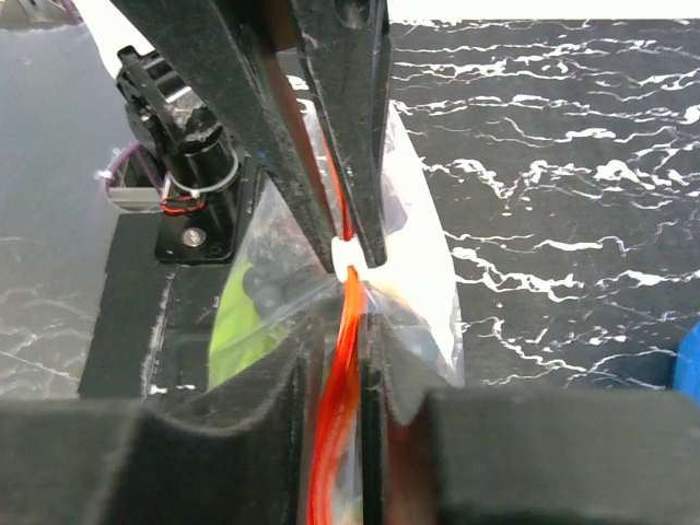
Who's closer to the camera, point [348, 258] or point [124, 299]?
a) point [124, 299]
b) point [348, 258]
b
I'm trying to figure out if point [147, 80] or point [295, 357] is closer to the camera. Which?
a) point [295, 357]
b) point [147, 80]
a
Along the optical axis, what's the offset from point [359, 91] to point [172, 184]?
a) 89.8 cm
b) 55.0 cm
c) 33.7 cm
c
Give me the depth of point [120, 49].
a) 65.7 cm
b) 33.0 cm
b
